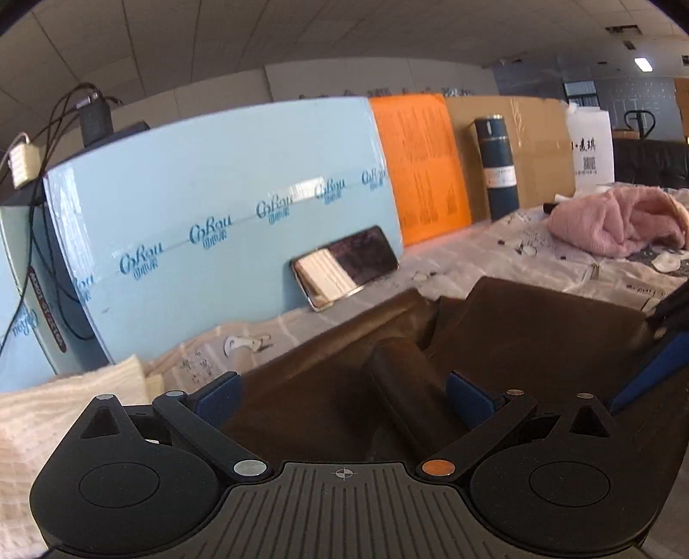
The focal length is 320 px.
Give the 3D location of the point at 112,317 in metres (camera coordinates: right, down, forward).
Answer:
(-0.253, 0.023, 0.279)

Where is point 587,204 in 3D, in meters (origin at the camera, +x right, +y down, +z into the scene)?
(0.320, -0.122, 0.327)

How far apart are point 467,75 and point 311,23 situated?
3414 millimetres

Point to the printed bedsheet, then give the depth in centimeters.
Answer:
[538,262], 34.7 centimeters

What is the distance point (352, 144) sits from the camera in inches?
17.20

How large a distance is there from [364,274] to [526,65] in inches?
253.81

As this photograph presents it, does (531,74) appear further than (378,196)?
Yes

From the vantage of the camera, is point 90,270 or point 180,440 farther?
point 90,270

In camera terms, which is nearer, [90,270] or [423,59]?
[90,270]

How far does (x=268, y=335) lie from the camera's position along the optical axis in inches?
13.68

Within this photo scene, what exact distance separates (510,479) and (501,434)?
21mm

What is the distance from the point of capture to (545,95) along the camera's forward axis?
13.698ft

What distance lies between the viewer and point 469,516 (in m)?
0.044

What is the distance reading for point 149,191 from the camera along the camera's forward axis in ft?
0.938

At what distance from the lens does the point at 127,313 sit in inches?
11.41

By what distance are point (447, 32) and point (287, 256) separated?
14.940 ft

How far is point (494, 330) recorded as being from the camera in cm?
20.8

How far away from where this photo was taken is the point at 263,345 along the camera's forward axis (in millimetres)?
322
